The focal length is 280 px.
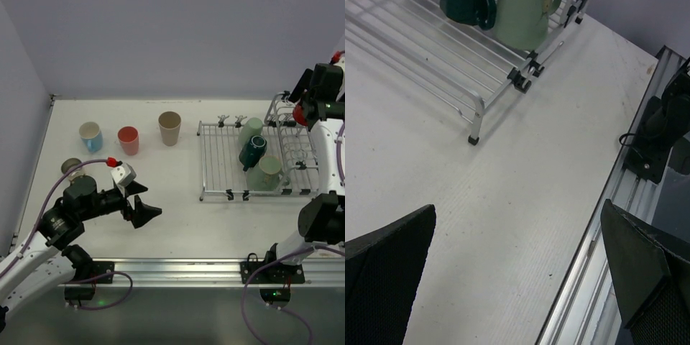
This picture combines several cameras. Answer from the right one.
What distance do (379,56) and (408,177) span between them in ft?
0.71

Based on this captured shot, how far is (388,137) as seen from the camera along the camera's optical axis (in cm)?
40.3

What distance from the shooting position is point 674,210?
0.46 meters

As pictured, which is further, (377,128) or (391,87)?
(391,87)

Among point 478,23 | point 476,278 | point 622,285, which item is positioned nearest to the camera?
point 622,285

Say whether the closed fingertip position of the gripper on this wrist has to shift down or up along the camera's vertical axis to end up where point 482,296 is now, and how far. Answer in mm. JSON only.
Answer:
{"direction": "down", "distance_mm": 124}

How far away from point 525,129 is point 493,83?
10.1 centimetres

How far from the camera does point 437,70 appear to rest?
0.38 meters

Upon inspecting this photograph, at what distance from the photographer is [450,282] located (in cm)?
33.9

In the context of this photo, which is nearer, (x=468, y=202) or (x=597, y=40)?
(x=468, y=202)

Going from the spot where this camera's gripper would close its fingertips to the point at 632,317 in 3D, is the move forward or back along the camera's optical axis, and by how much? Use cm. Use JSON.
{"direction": "back", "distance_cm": 4.9}

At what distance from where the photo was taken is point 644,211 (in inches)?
17.30

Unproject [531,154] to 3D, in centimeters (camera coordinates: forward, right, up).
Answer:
(44.6, 2.3, 2.8)

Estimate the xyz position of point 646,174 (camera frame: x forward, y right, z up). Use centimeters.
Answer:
(46.8, 22.1, -0.3)

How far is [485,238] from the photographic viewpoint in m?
0.37

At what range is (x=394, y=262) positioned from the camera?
0.11m

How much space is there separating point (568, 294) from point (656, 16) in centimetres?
64.2

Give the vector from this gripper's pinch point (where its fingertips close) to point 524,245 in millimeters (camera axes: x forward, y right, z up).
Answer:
(231, 9, -72)

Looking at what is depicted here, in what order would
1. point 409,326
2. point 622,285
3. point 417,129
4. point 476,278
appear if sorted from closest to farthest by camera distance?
point 622,285 → point 409,326 → point 476,278 → point 417,129

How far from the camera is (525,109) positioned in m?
0.48

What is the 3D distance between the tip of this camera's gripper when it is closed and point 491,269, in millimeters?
231

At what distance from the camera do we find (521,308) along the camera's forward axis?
0.34 m

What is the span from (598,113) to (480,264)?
1.137 feet

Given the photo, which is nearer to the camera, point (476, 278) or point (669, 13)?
point (476, 278)

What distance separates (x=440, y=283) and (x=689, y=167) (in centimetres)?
47.2

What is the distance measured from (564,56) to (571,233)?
36.9 centimetres

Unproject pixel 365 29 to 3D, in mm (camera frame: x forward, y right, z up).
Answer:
(389, -206, 193)
